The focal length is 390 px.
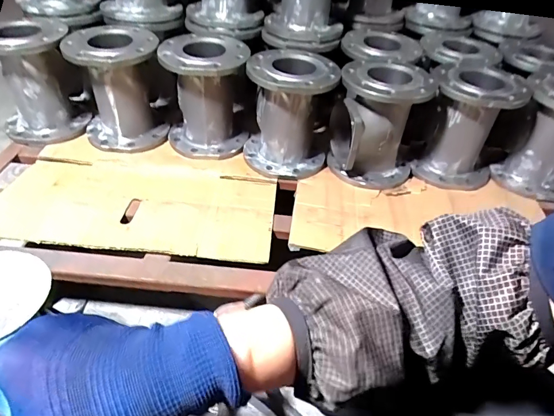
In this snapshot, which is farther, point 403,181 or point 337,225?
point 403,181

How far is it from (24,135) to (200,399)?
1073 mm

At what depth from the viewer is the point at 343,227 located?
0.855m

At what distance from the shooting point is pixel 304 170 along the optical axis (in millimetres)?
1044

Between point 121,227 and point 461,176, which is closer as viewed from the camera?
point 121,227

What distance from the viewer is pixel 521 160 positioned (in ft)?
3.215

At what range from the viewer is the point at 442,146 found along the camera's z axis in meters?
1.015

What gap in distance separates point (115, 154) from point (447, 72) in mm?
836

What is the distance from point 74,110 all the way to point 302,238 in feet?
2.598

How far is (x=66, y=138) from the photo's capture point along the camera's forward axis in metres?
1.062

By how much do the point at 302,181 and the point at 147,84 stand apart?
53.9 centimetres

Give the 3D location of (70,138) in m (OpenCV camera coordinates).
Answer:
(-0.560, -0.189, 1.069)

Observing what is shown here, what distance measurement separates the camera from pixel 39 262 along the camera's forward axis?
605 millimetres

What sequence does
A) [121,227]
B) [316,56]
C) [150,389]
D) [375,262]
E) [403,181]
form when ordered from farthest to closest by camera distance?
1. [403,181]
2. [316,56]
3. [121,227]
4. [375,262]
5. [150,389]

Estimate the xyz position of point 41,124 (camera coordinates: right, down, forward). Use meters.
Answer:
(-0.604, -0.214, 1.008)

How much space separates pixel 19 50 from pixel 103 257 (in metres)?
0.508

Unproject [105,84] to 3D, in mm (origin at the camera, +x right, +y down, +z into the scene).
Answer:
(-407, -293, 936)

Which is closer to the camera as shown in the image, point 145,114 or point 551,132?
point 551,132

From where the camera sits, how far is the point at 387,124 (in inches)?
35.16

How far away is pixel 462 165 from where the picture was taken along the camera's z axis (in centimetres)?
102.0

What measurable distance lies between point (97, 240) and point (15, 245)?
5.87 inches

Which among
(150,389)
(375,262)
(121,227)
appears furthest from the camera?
(121,227)

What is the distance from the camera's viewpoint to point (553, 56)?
38.02 inches
